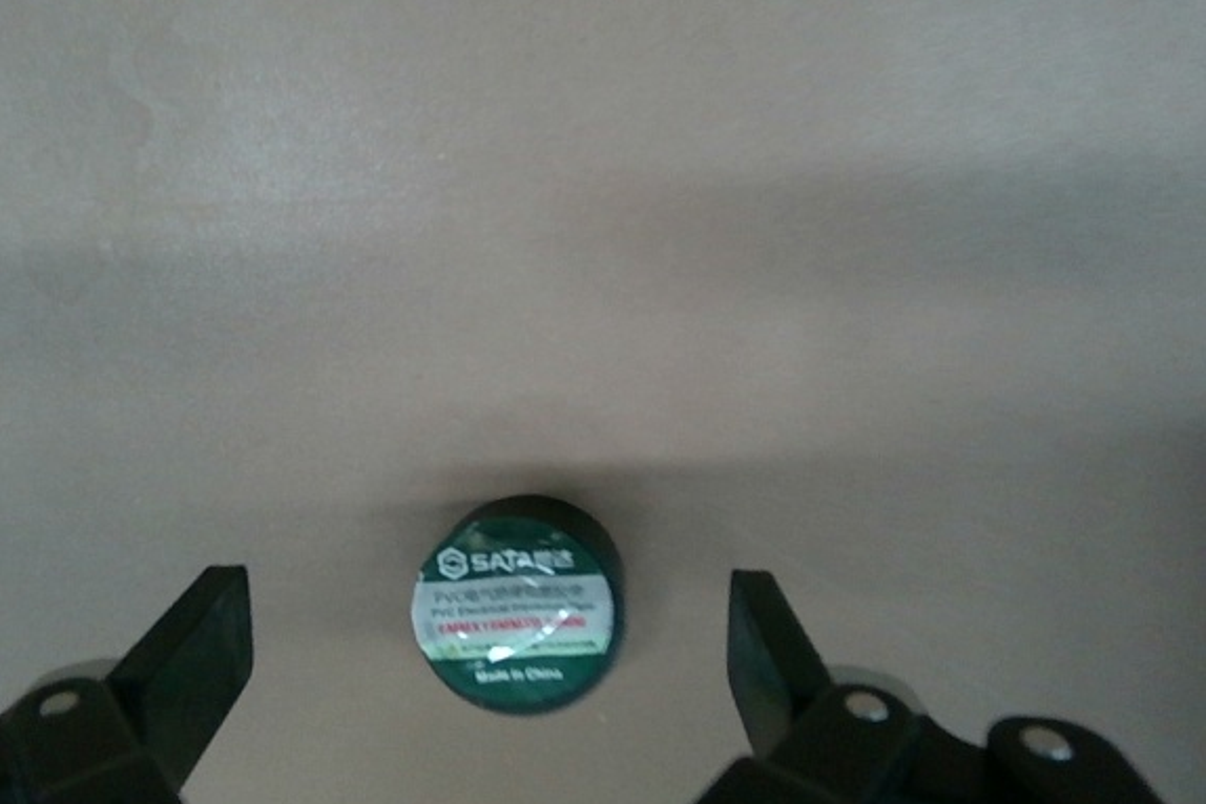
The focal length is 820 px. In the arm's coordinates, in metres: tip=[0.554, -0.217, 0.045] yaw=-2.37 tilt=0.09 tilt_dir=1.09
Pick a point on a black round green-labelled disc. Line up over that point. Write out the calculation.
Black round green-labelled disc: at (520, 603)
Where the gripper would land: (509, 557)
Gap right in the image ≈ 0.002 m
Gap up in the image ≈ -0.012 m
Image right, in the arm's axes = (cos(yaw), sin(yaw)) = (cos(-2.37), sin(-2.37)) = (-0.717, -0.697)
Image up, in the arm's axes = (-sin(yaw), cos(yaw)) = (0.697, -0.717)
Move = gap right × image right + gap up × image up = 0.002 × (-0.717, -0.697) + (-0.012) × (0.697, -0.717) = (-0.010, 0.007) m
New position = tip + move = (0.554, -0.217) + (-0.010, 0.007) = (0.544, -0.210) m
Length of the move = √((-0.010)² + 0.007²) = 0.012 m
Lined up to begin with (within 0.02 m)? 0.012 < 0.02, so yes
